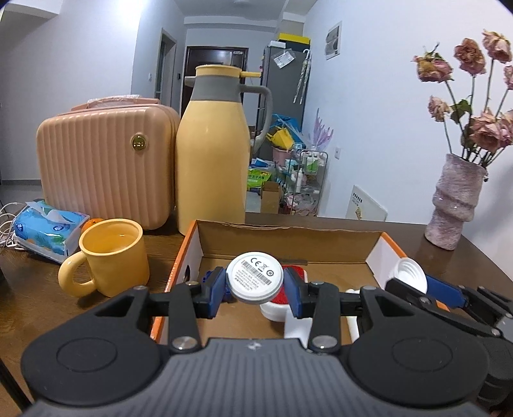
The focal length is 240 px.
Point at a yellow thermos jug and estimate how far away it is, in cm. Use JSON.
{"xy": [213, 151], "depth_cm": 37.2}
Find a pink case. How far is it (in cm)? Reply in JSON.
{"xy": [106, 160], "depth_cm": 34.9}
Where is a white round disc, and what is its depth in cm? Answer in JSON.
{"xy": [255, 276], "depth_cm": 14.4}
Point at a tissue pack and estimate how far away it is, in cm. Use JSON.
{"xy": [50, 229], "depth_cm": 28.1}
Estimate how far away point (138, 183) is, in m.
0.38
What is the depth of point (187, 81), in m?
0.35
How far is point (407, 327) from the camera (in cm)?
5.9
